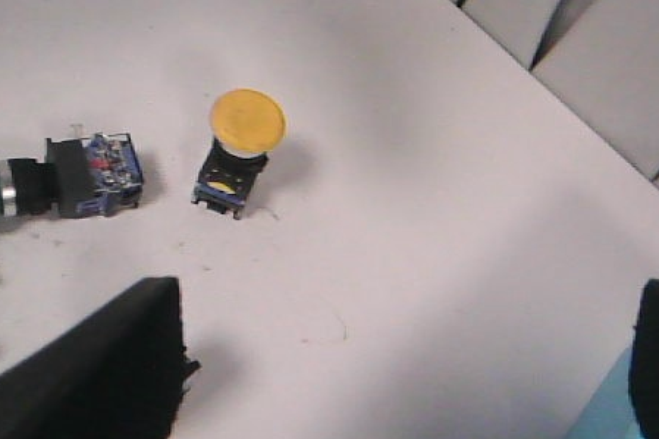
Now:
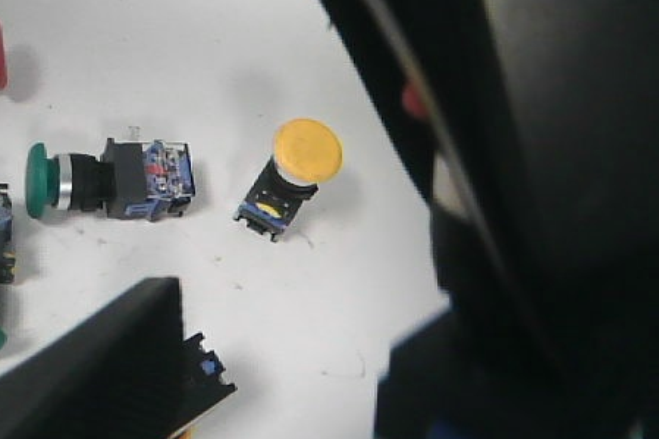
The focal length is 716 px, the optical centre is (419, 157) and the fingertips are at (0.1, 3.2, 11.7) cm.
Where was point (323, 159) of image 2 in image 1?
[264, 127]
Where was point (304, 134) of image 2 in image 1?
[241, 104]
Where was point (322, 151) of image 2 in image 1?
[262, 119]
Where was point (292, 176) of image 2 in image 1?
[236, 149]
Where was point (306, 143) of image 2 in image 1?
[244, 113]
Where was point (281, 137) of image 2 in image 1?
[217, 111]
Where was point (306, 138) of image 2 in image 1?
[243, 109]
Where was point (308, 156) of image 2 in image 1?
[248, 126]
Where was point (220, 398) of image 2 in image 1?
[186, 377]
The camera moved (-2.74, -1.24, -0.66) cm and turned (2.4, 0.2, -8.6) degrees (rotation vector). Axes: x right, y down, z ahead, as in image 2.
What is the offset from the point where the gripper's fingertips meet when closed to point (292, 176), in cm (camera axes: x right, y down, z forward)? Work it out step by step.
Same point in image 1: (236, 149)
Lens distortion: small
With the camera's turn undone = (236, 149) rotated by (-2.4, -0.2, 8.6) degrees = (234, 151)
Parallax in x = 234 - 292 = -58 px
Pixels from centre = 234 - 419 = -185 px
Depth = (focal length * move right - pixels from centre * move ahead) / parallax = (716 * (-2.74) - (-185) * (-0.66)) / (-58) = (-1961.84 - 122.1) / (-58) = -2083.94 / (-58) = 35.9 cm
Right of the camera = (x - centre x) * depth / focal length = (292 - 419) * 35.9 / 716 = -6.4 cm
Down from the camera = (y - centre y) * depth / focal length = (176 - 157) * 35.9 / 716 = 1.0 cm
Offset = (right, down, depth) - fingertips = (-6.4, 1.0, 35.9) - (0.1, 3.2, 11.7) = (-6.5, -2.2, 24.2) cm
If I closed now, would that point be between the fingertips? no
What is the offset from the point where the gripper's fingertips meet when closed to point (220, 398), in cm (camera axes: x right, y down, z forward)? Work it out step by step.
Same point in image 1: (186, 377)
Lens distortion: small
With the camera's turn undone = (186, 377) rotated by (-2.4, -0.2, 8.6) degrees = (147, 372)
Parallax in x = 147 - 220 = -73 px
Pixels from centre = 147 - 419 = -272 px
Depth = (focal length * move right - pixels from centre * move ahead) / parallax = (716 * (-2.74) - (-272) * (-0.66)) / (-73) = (-1961.84 - 179.52) / (-73) = -2141.36 / (-73) = 29.3 cm
Right of the camera ~ -8.0 cm
Down from the camera ~ 9.8 cm
Offset = (right, down, depth) - fingertips = (-8.0, 9.8, 29.3) - (0.1, 3.2, 11.7) = (-8.1, 6.6, 17.6) cm
If I closed now, would that point be between the fingertips? no
